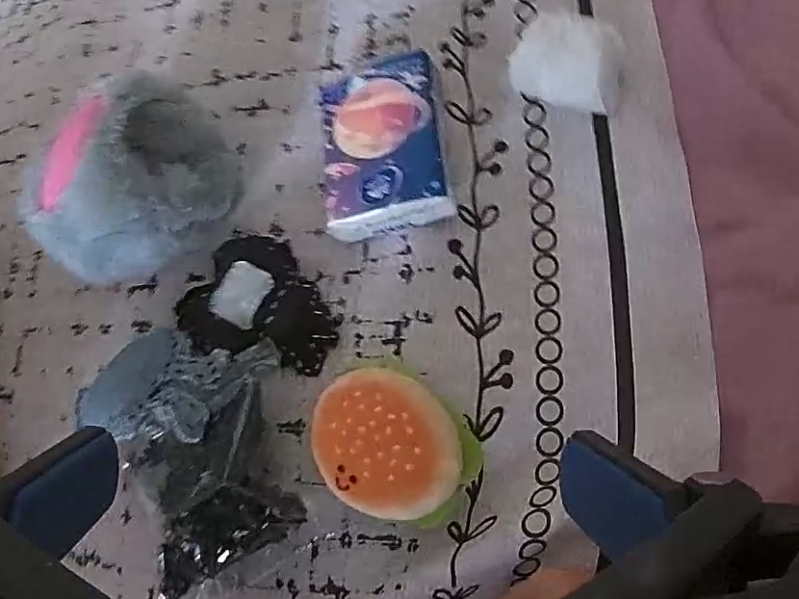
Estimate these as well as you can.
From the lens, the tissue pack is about 0.280 m away.
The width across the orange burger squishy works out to 0.059 m.
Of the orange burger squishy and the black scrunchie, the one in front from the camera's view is the orange burger squishy.
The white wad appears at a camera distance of 0.265 m.
